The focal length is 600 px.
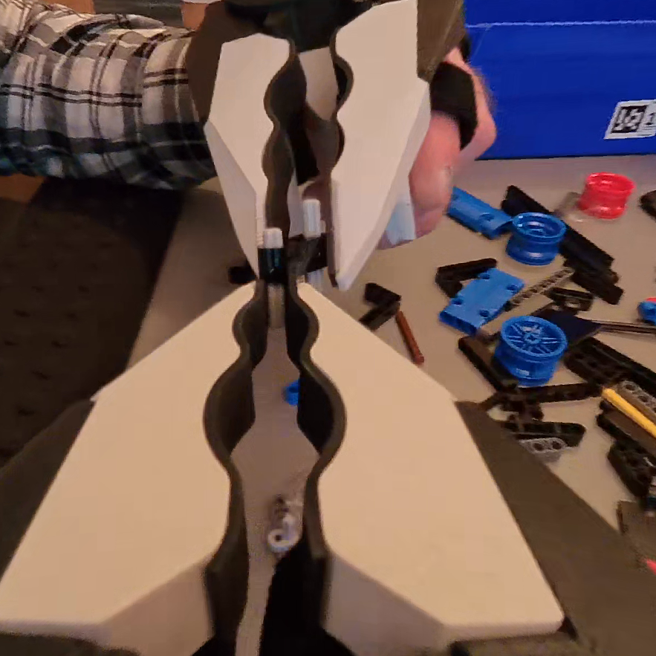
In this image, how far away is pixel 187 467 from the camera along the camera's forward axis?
0.264 feet

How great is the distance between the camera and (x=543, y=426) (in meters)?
0.27

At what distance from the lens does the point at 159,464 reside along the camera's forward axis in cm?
8.0

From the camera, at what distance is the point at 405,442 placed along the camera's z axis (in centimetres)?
8.8

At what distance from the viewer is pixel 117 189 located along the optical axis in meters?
0.39

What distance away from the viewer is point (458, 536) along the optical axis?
74 mm

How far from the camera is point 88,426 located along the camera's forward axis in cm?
8.6
